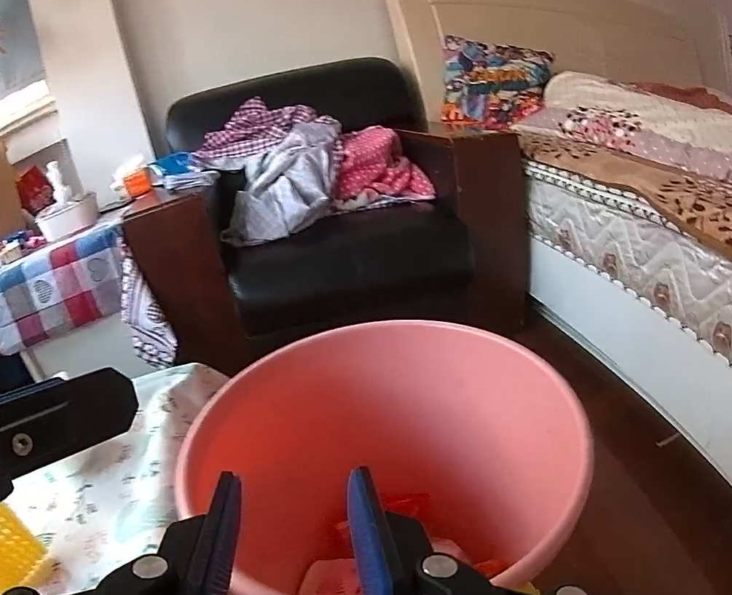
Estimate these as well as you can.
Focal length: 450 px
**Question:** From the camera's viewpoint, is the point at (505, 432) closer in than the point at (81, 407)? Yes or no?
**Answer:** No.

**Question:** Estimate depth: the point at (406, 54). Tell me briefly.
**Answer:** About 1.453m.

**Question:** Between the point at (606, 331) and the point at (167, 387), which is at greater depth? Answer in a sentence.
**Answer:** The point at (606, 331) is deeper.

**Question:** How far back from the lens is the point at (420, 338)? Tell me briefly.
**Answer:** Close to 0.320m.

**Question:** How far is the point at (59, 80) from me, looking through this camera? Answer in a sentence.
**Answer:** That's 1.147m.

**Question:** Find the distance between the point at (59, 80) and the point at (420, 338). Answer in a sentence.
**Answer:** It's about 1.561m.

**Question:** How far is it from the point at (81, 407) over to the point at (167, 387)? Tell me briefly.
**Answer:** Around 0.259m, point to point.

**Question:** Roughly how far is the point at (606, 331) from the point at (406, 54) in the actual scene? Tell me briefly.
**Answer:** Straight line: 1.142m.

